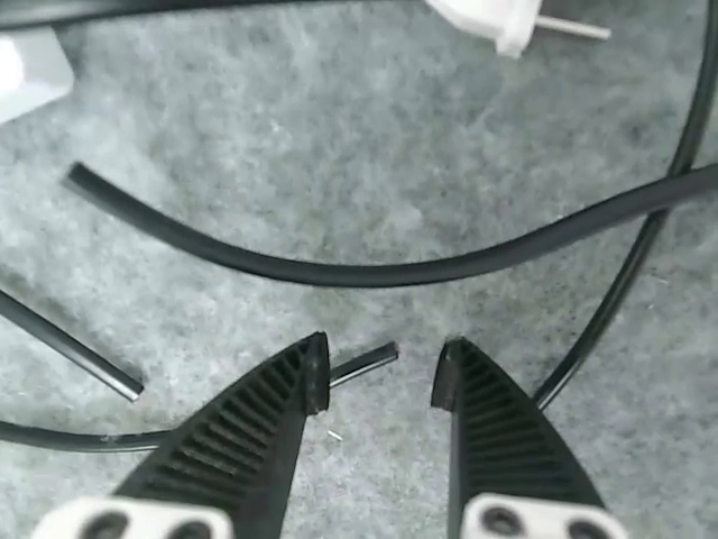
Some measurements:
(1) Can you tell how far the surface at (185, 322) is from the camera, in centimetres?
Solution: 13 cm
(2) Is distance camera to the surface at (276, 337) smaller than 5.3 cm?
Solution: no
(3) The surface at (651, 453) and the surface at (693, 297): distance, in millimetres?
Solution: 43 mm
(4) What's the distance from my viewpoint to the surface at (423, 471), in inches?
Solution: 5 in
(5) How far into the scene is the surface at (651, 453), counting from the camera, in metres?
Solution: 0.13 m
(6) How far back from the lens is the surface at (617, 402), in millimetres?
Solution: 128 mm
